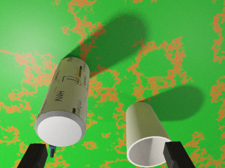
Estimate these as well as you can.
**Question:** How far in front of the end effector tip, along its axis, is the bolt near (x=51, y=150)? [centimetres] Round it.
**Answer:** The bolt near (x=51, y=150): 19 centimetres.

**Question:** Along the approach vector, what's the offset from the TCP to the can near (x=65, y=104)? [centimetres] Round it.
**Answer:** Looks like 7 centimetres.

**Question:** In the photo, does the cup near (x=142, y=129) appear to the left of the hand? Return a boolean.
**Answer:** False

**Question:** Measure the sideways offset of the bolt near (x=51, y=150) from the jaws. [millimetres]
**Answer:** My estimate is 113 millimetres left.

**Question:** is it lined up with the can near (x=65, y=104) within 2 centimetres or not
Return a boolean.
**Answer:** False

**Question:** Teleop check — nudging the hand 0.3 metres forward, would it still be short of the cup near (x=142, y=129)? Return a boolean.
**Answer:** False

